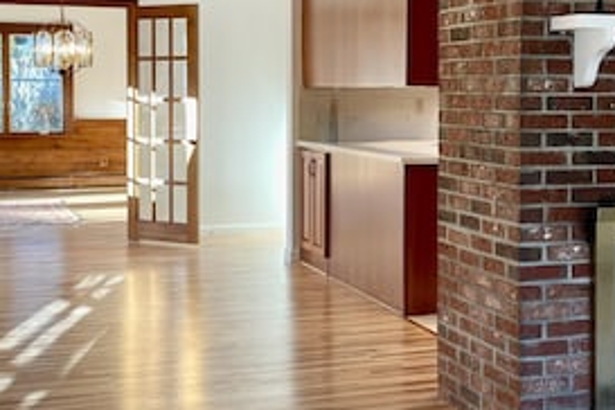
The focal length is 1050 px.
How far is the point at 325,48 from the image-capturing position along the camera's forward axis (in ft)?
24.2

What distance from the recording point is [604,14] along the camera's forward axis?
3719mm

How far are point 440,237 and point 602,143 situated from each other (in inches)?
33.5

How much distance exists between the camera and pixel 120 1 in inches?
350

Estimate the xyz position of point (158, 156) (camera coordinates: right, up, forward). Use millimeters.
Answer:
(-1268, 422, 9061)

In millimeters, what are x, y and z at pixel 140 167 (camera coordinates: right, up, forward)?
(-1416, 325, 9040)

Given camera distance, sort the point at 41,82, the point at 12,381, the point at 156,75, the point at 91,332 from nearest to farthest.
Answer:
1. the point at 12,381
2. the point at 91,332
3. the point at 156,75
4. the point at 41,82

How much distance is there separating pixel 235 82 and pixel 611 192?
19.0 ft

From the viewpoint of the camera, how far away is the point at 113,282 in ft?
23.7

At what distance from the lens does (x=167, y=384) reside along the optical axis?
15.6ft

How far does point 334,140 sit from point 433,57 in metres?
1.90

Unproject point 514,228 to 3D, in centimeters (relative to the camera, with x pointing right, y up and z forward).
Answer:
(76, -9, 380)

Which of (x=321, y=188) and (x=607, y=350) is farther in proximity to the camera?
(x=321, y=188)

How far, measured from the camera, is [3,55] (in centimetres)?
1292

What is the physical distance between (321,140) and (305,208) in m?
0.52

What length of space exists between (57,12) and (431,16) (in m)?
8.03

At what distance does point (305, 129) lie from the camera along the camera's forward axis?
786cm

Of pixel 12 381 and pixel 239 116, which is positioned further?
pixel 239 116

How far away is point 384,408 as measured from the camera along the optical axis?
4337mm

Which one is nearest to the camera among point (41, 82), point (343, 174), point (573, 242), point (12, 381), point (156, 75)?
point (573, 242)

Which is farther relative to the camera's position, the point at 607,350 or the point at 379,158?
the point at 379,158

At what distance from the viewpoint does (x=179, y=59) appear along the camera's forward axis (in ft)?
29.3

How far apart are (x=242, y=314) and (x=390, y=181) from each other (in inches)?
46.0
